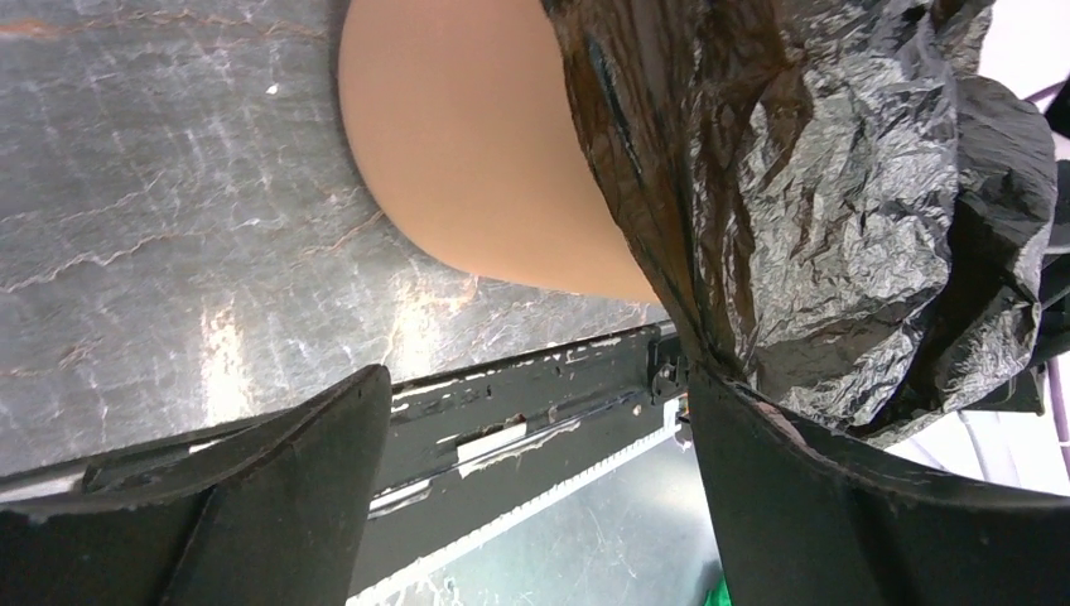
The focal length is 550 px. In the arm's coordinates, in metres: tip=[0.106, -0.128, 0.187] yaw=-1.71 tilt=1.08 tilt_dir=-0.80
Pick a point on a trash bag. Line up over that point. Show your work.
Trash bag: pixel (823, 171)
Spot straight below the gripper: (262, 317)
Error right in the image ≈ 0.030 m
Error up in the image ≈ 0.052 m
Image right, in the arm's axes = (cos(yaw), sin(yaw)) = (cos(-1.71), sin(-1.71)) = (-0.139, -0.990)
Image up, in the arm's axes = (-sin(yaw), cos(yaw)) = (0.990, -0.139)
Move = error right × image right + error up × image up = 0.030 × (-0.139, -0.990) + 0.052 × (0.990, -0.139) = (0.047, -0.037) m
Goal = tip + move = (0.106, -0.128) + (0.047, -0.037) = (0.153, -0.165) m
Length of the move = √(0.047² + (-0.037)²) = 0.060 m
Lined up already (within 0.02 m)? 0.060 ≥ 0.02, so no
